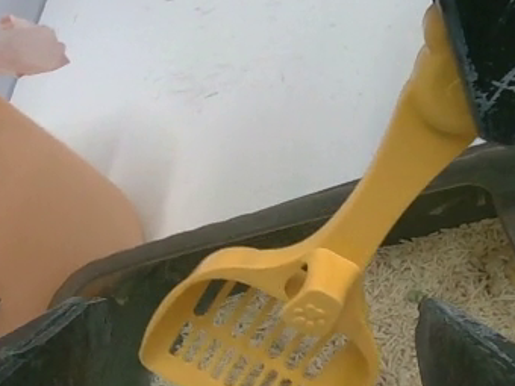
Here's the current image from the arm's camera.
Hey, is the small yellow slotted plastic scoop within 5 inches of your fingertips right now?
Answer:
no
